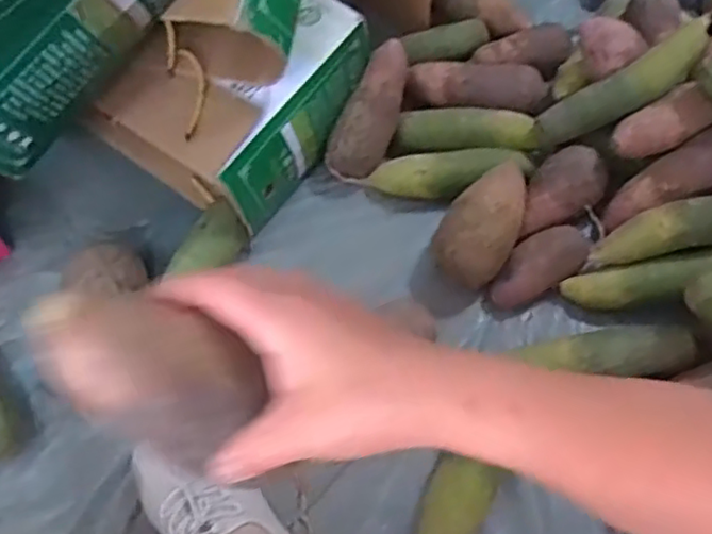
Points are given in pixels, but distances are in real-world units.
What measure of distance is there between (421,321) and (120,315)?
472 mm

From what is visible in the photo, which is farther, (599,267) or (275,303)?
(599,267)

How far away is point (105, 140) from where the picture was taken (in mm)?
875

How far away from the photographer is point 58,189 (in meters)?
0.863

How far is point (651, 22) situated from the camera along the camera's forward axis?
2.978 ft

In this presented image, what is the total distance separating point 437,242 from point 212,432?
19.54 inches

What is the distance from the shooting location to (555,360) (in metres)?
0.712

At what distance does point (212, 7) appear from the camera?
2.277 ft

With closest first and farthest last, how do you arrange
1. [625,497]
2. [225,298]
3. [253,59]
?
[625,497] → [225,298] → [253,59]

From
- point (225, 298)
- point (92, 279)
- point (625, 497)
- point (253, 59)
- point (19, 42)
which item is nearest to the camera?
point (625, 497)

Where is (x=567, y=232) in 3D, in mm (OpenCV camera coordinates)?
(243, -40, 796)

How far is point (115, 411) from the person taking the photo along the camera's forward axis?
30.8 centimetres

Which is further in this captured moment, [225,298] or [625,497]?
[225,298]

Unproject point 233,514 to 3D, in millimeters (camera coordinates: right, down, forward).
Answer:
(-107, 218, 624)

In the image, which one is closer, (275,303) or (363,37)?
(275,303)

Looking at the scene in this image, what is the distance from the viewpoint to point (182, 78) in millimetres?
789

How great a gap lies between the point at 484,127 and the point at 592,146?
129 millimetres

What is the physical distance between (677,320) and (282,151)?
1.545ft

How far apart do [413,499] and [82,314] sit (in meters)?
0.463

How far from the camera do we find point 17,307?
0.842 m

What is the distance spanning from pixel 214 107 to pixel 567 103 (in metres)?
0.404

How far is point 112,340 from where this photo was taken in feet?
1.013

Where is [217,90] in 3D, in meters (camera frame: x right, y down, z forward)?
(-0.151, -0.193, 0.777)
